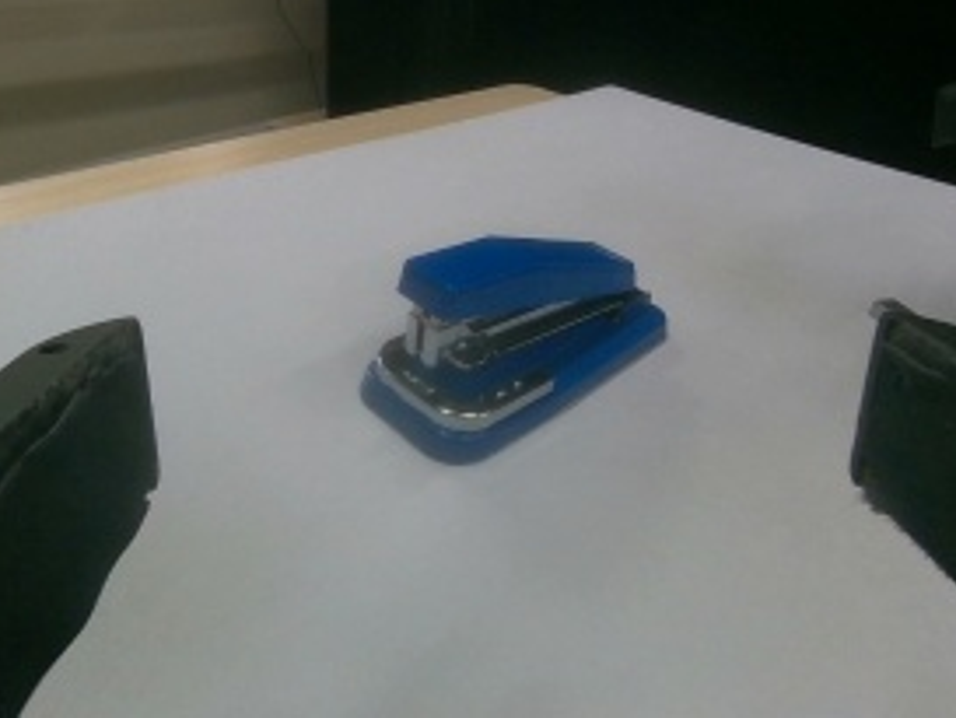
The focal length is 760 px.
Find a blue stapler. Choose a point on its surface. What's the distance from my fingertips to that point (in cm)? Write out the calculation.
Where the fingertips would meet: pixel (492, 348), depth: about 11.4 cm
Blue stapler: pixel (534, 316), depth: about 28.3 cm
Forward = object depth - fingertip depth = 28.3 - 11.4 = 16.9 cm
Right of the fingertips: about 3.0 cm
Down from the fingertips: about -0.1 cm
Distance = sqrt(forward^2 + right^2 + down^2) = sqrt(16.9^2 + 3.0^2 + (-0.1)^2) = 17.2 cm
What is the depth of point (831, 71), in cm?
82.5
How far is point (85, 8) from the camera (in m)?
1.43
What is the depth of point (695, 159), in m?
0.54
